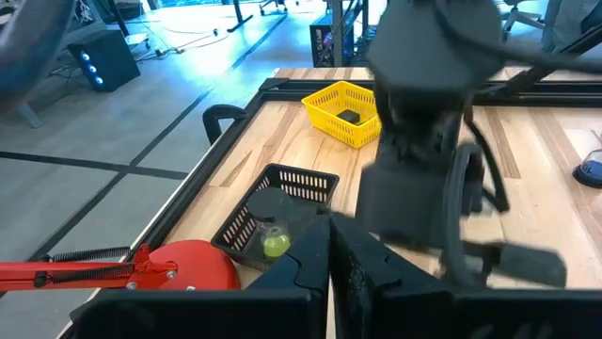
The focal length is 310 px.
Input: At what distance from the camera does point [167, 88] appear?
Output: 310.6cm
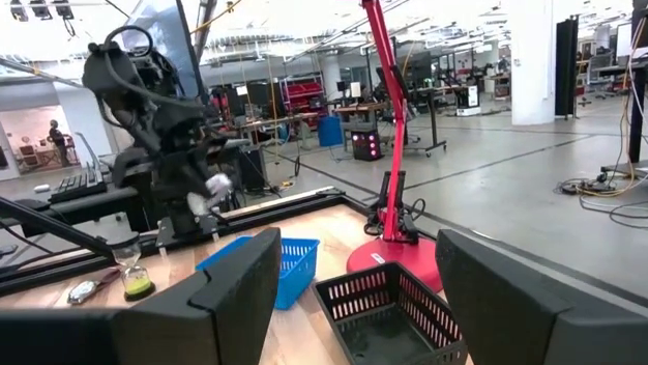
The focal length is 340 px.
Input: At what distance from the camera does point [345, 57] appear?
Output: 532.6cm
